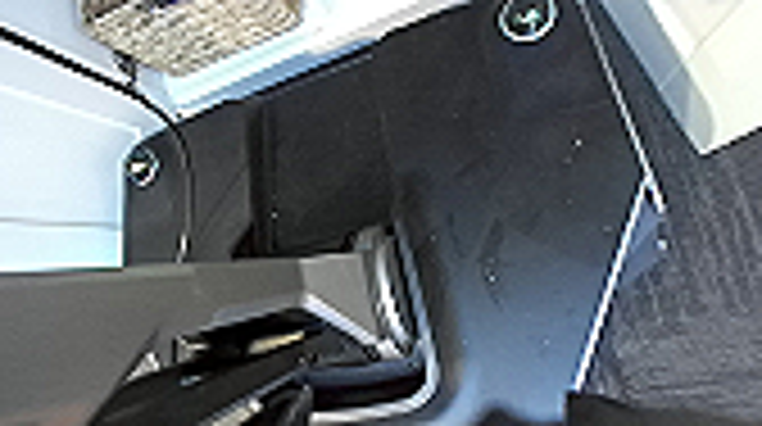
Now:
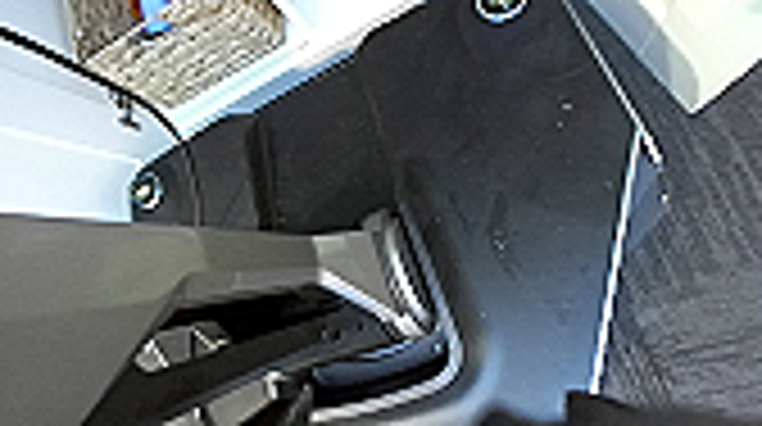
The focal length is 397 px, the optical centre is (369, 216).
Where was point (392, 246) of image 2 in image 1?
[381, 266]
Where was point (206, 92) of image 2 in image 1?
[215, 65]
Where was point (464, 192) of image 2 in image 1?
[463, 215]
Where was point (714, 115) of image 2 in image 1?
[725, 158]
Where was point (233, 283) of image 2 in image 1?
[212, 320]
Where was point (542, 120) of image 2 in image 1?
[550, 152]
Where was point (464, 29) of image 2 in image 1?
[485, 45]
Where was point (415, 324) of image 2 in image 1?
[396, 348]
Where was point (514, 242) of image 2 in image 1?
[506, 274]
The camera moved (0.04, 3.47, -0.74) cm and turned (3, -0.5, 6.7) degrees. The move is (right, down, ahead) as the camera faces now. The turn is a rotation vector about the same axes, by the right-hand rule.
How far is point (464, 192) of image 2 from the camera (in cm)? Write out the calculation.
Same point in image 1: (463, 215)
Lens distortion: small
Without the rotation = (463, 215) rotated by (-3, 0.5, -6.7) degrees = (467, 225)
Shift in y = 225 - 192 = 33 px
Pixels from centre = 225 - 216 = 9 px
Depth = (focal length * move down - pixels from centre * move ahead) / shift = (397 * 3.47 - 9 * (-0.74)) / 33 = (1377.59 - (-6.66)) / 33 = 1384.25 / 33 = 41.9 cm
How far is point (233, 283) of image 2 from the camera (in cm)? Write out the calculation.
Same point in image 1: (212, 320)
Lens distortion: small
Without the rotation = (212, 320) rotated by (-3, 0.5, -6.7) degrees = (228, 360)
Shift in y = 360 - 283 = 77 px
Pixels from centre = 360 - 216 = 144 px
Depth = (focal length * move down - pixels from centre * move ahead) / shift = (397 * 3.47 - 144 * (-0.74)) / 77 = (1377.59 - (-106.56)) / 77 = 1484.15 / 77 = 19.3 cm
